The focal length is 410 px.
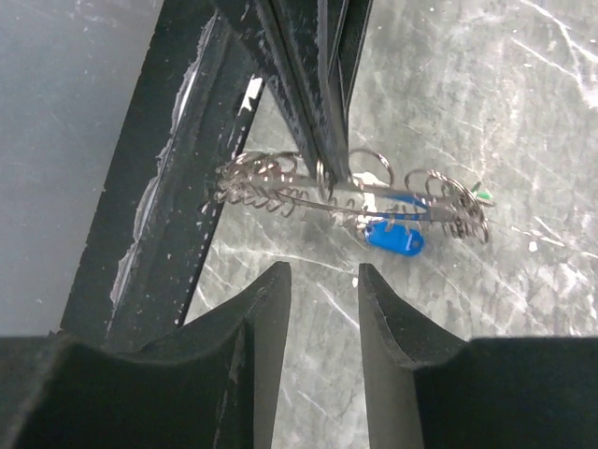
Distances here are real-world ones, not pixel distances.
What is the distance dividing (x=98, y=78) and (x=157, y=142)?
0.093 meters

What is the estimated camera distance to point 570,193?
0.291m

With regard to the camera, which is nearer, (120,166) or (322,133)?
(322,133)

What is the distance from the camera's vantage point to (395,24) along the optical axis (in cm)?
33.1

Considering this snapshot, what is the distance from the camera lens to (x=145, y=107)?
1.276 ft

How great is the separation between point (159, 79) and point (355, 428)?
0.354 m

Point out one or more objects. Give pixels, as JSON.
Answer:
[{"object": "keyring", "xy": [256, 182]}]

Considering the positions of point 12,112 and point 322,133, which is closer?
point 322,133

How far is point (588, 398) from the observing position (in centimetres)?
2.8

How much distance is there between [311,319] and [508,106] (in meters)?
0.237

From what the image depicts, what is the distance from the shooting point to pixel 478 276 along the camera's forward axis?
30.9 centimetres

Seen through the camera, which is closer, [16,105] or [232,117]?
[232,117]

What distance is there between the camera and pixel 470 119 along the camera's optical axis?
1.028ft

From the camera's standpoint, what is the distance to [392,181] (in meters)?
0.326

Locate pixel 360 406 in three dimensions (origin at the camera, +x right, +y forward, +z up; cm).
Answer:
(5.1, 33.4, -15.1)

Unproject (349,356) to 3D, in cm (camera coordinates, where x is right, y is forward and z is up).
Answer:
(4.3, 33.7, -11.0)

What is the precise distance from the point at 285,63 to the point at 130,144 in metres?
0.308

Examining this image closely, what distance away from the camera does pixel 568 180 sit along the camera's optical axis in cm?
29.2
